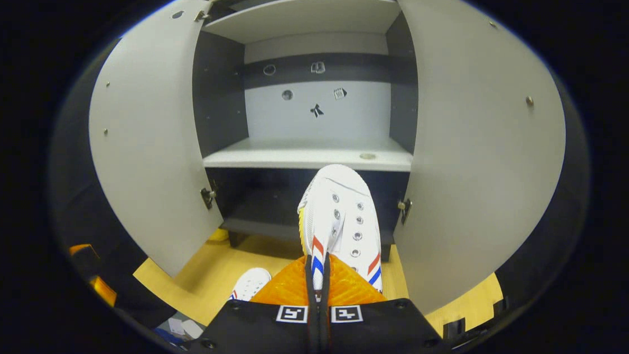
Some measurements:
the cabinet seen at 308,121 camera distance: 560mm.
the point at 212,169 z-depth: 412mm.
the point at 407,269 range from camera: 260mm.
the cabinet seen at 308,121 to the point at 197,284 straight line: 654mm.
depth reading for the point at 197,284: 311mm.
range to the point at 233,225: 419mm.
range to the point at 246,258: 429mm.
